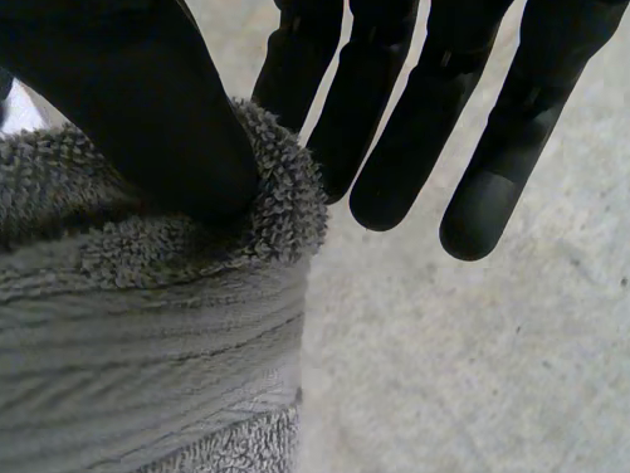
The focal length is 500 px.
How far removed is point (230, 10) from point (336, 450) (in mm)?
748

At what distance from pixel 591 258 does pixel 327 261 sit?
369 mm

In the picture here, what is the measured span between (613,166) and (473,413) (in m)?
0.39

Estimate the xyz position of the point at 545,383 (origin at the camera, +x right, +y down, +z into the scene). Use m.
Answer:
(0.309, 0.197, 0.657)

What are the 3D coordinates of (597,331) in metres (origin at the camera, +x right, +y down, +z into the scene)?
(0.377, 0.126, 0.651)

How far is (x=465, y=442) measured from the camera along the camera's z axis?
2.195 feet

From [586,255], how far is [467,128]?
9.67 inches

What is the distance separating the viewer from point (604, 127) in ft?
2.27

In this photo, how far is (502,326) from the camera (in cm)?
68.2

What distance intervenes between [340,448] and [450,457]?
155 mm

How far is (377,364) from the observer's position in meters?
0.71

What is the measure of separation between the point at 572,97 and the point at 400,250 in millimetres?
331

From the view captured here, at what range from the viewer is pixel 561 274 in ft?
2.21

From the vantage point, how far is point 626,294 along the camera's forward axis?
0.65 metres

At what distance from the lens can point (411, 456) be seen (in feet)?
2.24

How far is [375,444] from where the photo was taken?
0.70 metres

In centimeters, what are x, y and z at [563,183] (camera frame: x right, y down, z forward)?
(35.0, -7.5, 69.3)

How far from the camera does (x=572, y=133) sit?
700 mm
